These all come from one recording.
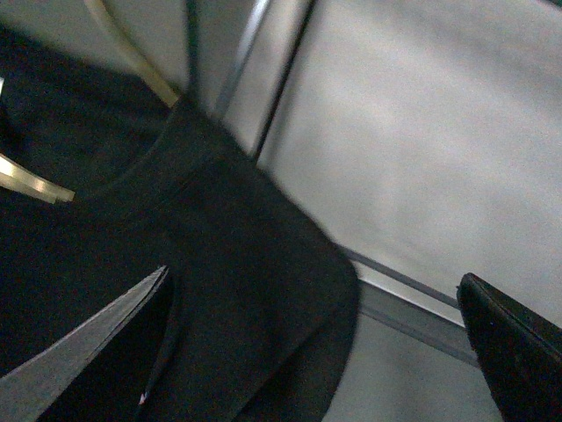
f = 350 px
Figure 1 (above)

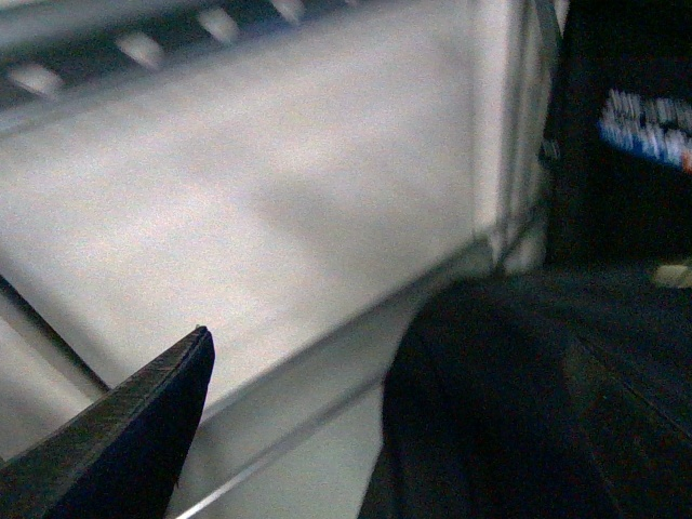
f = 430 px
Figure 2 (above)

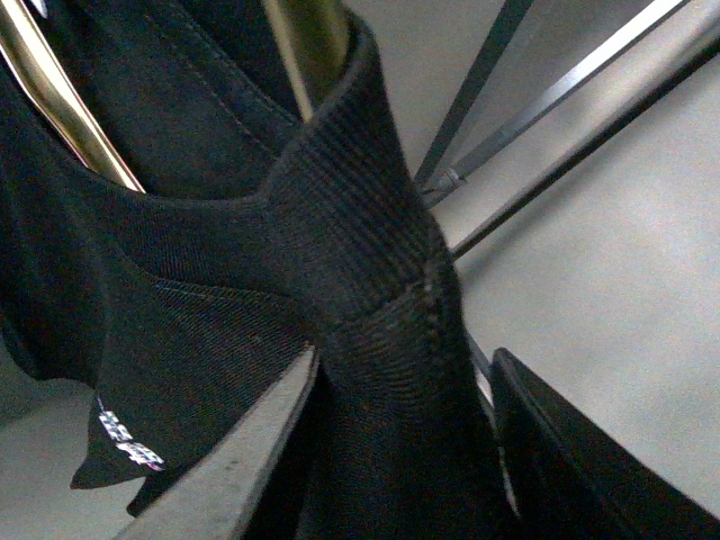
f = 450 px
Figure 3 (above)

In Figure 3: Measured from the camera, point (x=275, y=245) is 7.8cm away.
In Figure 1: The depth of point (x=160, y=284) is 8.6cm.
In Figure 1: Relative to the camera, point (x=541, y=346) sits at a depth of 7.1cm.
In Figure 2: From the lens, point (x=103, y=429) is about 6.7cm away.
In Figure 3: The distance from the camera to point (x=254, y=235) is 8.2cm.
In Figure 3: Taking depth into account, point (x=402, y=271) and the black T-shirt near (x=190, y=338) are 7.6cm apart.
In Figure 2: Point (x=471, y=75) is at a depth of 87.8cm.
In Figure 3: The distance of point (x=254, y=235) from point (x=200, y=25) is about 4.3cm.
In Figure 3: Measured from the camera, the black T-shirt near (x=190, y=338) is 12.0cm away.
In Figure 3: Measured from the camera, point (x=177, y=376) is 13.6cm away.
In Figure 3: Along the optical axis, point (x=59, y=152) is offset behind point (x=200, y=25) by 3.6cm.
